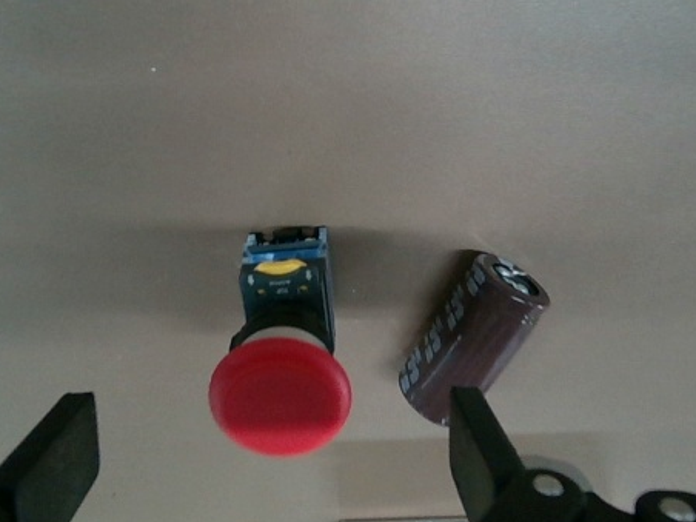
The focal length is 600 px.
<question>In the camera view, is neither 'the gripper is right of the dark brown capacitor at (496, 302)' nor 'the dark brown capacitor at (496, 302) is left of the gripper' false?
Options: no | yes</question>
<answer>no</answer>
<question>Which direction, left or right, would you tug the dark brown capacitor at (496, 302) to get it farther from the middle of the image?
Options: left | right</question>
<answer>right</answer>
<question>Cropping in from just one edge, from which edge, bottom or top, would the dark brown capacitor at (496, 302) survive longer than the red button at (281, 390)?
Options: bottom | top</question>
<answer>bottom</answer>
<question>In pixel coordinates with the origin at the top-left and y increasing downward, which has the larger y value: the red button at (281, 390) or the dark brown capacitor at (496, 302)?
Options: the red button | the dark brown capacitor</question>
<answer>the red button</answer>
